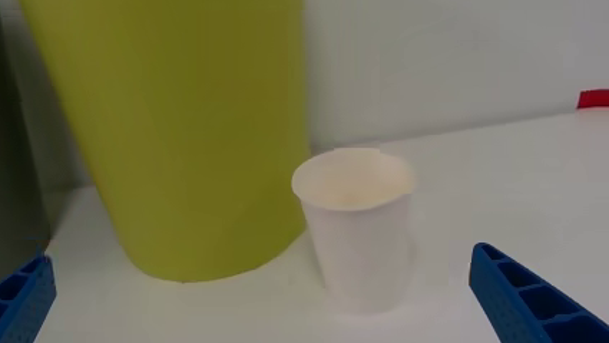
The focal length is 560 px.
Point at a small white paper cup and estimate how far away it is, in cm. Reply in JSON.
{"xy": [357, 214], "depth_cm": 30.1}
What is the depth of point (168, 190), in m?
0.36
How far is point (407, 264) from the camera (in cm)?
37.8
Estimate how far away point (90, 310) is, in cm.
38.4
